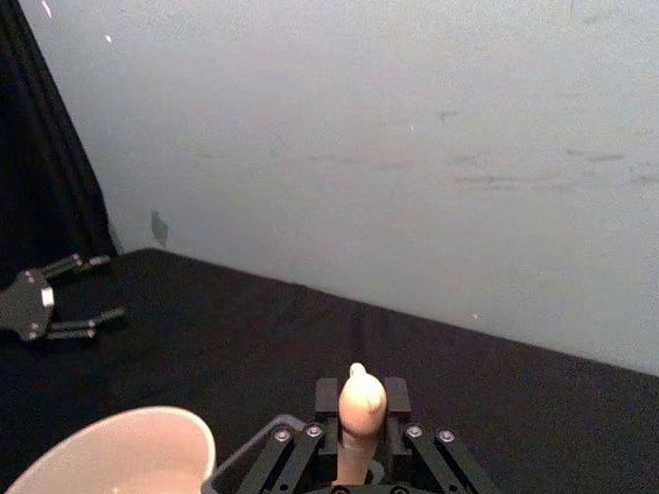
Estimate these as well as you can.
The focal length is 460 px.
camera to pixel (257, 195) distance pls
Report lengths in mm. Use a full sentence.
The range from the camera to pixel (257, 195) is 629 mm.
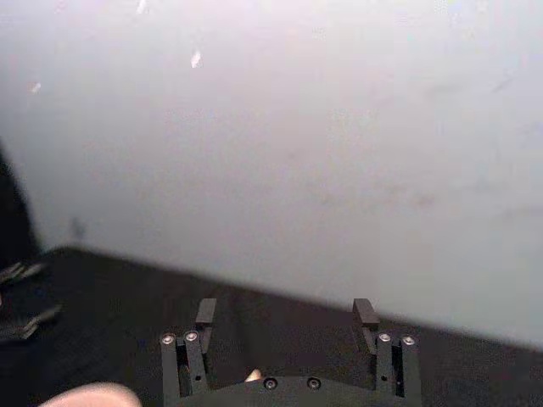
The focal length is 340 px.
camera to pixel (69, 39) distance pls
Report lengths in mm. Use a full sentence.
The range from the camera to pixel (69, 39) is 568 mm.
